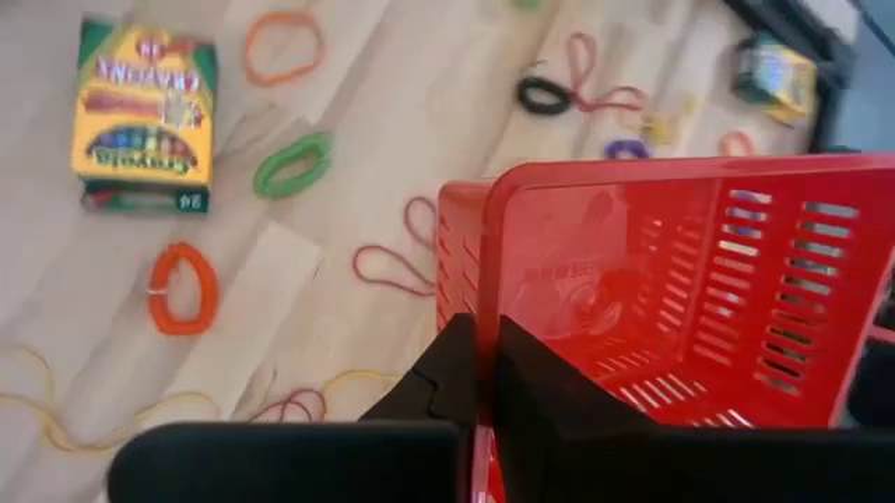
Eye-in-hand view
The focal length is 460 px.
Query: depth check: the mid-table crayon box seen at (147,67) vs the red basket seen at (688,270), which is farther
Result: The mid-table crayon box is further away.
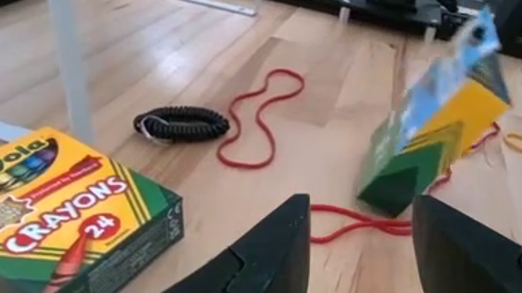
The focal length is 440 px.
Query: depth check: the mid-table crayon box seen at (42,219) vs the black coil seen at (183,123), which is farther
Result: The black coil is further away.
